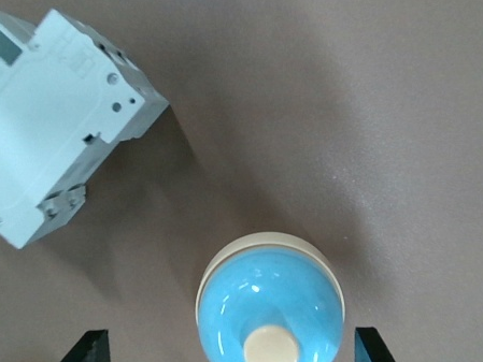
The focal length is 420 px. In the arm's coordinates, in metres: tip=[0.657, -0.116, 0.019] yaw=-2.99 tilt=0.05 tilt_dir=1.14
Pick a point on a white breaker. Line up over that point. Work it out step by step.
White breaker: at (31, 106)
Where the gripper would land: (232, 335)
Gap right in the picture ≈ -0.066 m
Gap up in the picture ≈ 0.089 m
Picture right, in the arm's axes = (cos(yaw), sin(yaw)) = (cos(-2.99), sin(-2.99)) = (-0.989, -0.151)
Picture up, in the arm's axes = (-sin(yaw), cos(yaw)) = (0.151, -0.989)
Move = gap right × picture right + gap up × picture up = -0.066 × (-0.989, -0.151) + 0.089 × (0.151, -0.989) = (0.079, -0.078) m
Target = tip + move = (0.657, -0.116) + (0.079, -0.078) = (0.736, -0.194) m
Distance to move = √(0.079² + (-0.078)²) = 0.111 m
Lined up already (within 0.02 m)? 0.111 ≥ 0.02, so no
